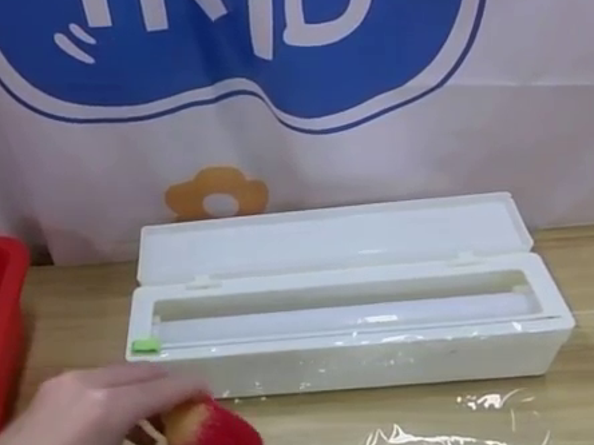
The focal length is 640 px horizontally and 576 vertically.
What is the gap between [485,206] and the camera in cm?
58.8

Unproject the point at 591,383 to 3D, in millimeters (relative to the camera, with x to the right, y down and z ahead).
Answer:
(242, 148, 539)

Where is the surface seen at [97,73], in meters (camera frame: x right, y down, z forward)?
(-0.157, -0.129, 0.519)

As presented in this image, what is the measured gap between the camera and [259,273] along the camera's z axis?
0.543 metres

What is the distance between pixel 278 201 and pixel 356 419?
248 mm

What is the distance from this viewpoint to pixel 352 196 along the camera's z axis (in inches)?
25.53

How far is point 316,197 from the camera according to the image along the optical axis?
64.4cm

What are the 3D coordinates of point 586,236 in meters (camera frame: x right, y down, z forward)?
(0.294, 0.019, 0.696)

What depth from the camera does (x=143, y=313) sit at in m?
0.521

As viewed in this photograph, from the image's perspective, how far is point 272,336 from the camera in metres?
0.525

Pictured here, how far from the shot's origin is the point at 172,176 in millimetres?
605

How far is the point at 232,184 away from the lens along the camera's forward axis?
24.68 inches

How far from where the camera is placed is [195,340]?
52.4cm
